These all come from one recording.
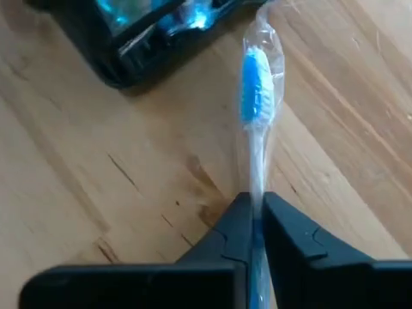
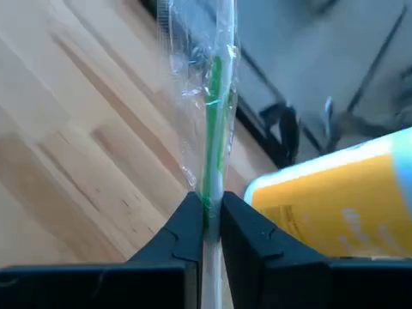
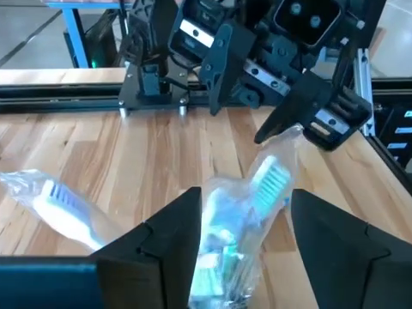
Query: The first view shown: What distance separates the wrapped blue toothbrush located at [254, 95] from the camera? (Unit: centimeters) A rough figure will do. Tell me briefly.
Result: About 10 centimetres.
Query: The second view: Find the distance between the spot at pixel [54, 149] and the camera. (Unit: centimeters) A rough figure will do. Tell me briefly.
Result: The camera is 25 centimetres from the spot at pixel [54, 149].
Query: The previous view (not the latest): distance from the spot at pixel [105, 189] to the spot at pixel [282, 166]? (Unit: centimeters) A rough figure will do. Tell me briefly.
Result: Somewhere around 25 centimetres.
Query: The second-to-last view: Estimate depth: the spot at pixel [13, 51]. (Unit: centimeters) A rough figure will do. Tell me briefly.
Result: The camera is 25 centimetres from the spot at pixel [13, 51].
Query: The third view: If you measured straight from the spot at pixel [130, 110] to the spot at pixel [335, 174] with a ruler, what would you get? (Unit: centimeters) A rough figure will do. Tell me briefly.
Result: Estimated: 37 centimetres.
